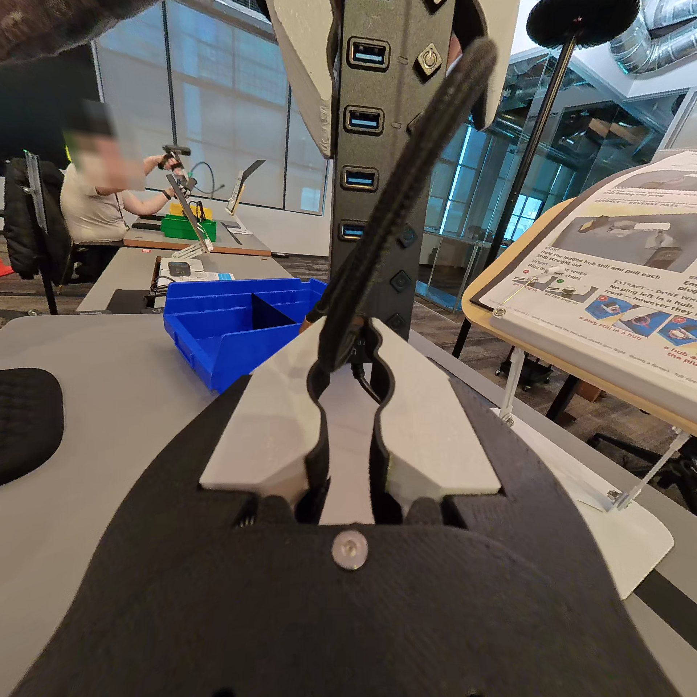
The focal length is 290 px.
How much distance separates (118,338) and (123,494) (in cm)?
32.8

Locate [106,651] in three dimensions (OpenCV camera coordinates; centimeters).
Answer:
(-3.2, 4.1, 3.9)

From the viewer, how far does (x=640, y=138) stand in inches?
134.47

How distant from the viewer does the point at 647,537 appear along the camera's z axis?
301mm

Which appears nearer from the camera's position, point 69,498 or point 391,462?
point 391,462

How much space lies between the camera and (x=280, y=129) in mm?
4463

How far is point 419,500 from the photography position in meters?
0.060

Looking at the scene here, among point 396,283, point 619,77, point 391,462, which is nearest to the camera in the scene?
point 391,462

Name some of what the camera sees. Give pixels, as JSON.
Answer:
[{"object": "cable", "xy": [376, 234]}, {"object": "blue bin", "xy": [226, 331]}]

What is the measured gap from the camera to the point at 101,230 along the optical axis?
1799mm

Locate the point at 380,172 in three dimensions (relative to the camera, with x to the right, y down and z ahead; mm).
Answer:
(14, -78, 130)

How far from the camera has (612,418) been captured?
2093mm

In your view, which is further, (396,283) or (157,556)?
(396,283)

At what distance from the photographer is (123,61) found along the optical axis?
3453 millimetres

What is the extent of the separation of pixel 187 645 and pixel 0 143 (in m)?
3.997

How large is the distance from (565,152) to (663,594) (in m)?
5.397

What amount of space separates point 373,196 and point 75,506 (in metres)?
0.328

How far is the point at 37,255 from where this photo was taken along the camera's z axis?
5.113ft
